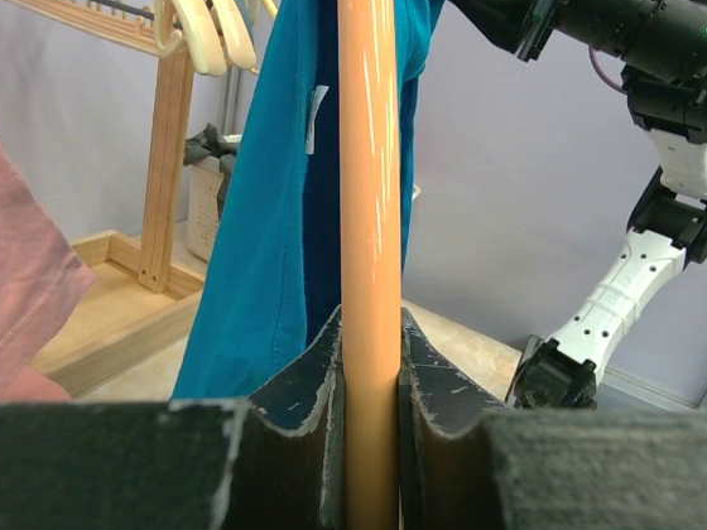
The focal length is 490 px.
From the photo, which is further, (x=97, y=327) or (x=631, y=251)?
(x=97, y=327)

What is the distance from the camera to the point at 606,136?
0.755 meters

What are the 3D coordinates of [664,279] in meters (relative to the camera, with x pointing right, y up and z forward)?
(0.366, -0.017, 0.563)

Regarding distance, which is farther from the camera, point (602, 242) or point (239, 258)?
point (602, 242)

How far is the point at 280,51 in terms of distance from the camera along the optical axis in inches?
6.15

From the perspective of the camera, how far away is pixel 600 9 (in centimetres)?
33.4

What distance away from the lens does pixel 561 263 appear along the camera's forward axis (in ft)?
2.765

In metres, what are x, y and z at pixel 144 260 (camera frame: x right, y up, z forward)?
(-0.314, 0.007, 0.751)

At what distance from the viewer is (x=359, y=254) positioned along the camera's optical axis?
3.68 inches

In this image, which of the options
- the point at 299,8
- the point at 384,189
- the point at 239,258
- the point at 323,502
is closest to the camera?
the point at 323,502

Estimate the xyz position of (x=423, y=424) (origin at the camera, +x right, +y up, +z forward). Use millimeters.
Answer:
(9, -21, 66)

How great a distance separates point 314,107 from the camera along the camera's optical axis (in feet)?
0.486

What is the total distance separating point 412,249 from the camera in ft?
3.128

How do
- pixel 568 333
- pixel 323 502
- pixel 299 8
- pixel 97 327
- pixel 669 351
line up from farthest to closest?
1. pixel 669 351
2. pixel 97 327
3. pixel 568 333
4. pixel 299 8
5. pixel 323 502

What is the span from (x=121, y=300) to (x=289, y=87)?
2.165 ft

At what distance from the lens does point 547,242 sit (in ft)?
2.767

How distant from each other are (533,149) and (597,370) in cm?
41.3

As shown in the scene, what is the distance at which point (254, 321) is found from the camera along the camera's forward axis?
0.548ft

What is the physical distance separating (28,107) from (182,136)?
25.6cm

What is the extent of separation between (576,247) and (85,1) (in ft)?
2.527

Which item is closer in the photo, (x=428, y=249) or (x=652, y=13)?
(x=652, y=13)

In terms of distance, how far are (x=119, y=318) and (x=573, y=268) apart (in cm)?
72.1

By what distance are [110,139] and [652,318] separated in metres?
0.960
